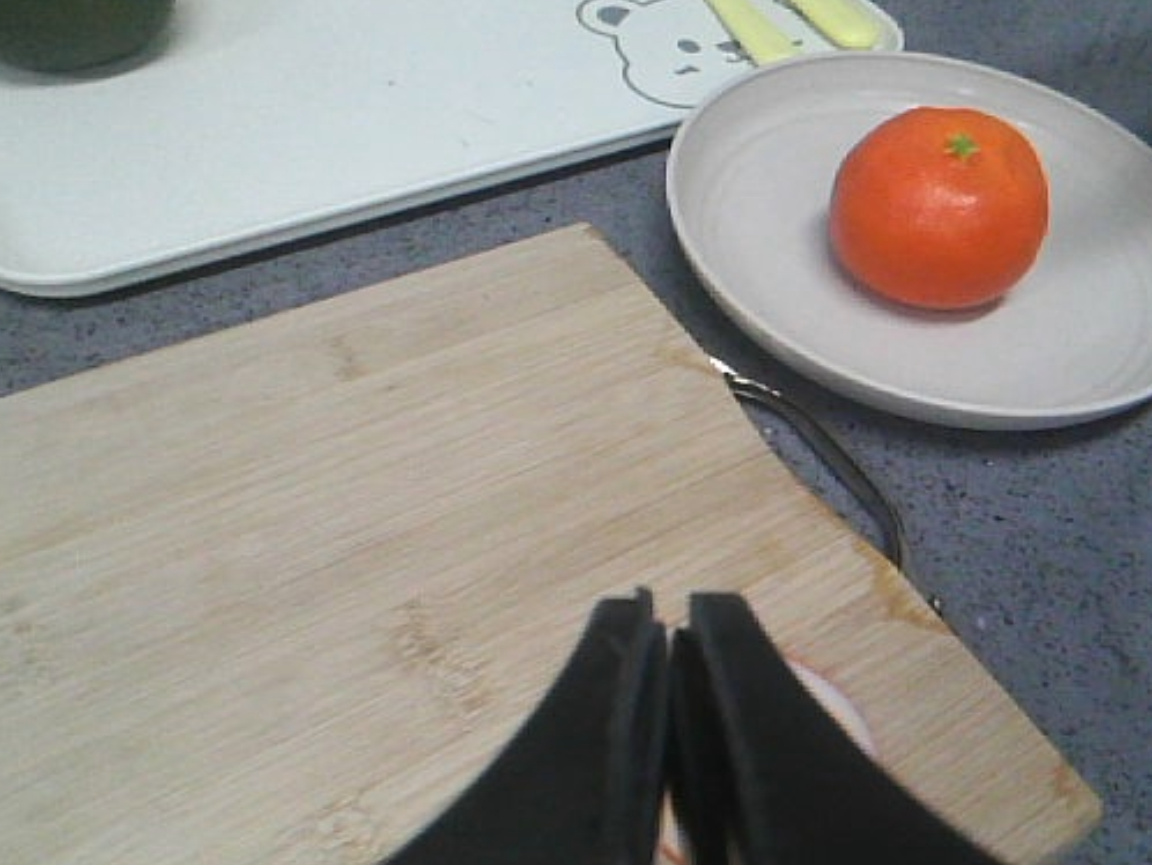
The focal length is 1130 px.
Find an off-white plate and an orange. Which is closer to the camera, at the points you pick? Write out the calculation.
Off-white plate: pixel (1120, 306), depth: about 41.1 cm
Orange: pixel (940, 190), depth: about 36.2 cm
Comparison: 36.2 < 41.1
Closer: orange
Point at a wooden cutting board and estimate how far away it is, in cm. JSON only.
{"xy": [262, 574], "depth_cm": 28.1}
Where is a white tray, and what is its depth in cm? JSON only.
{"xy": [375, 58], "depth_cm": 45.9}
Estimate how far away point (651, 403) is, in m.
0.332
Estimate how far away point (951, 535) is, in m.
0.331
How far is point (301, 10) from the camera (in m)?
0.477
